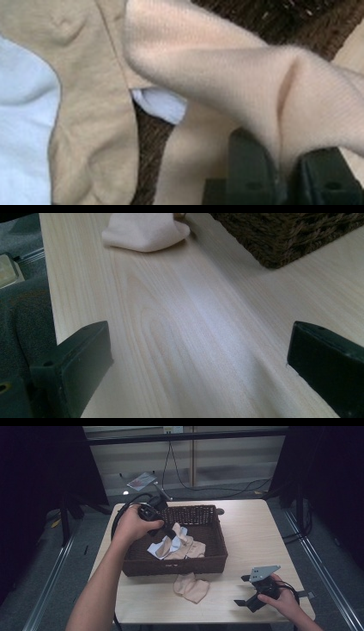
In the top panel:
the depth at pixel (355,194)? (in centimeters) 7.2 cm.
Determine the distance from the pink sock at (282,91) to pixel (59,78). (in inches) 8.4 in.
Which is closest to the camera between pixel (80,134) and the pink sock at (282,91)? The pink sock at (282,91).
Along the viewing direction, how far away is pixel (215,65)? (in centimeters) 9.0 cm.
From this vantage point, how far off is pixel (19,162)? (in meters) 0.269 m.
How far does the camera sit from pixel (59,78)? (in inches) 11.1 in.
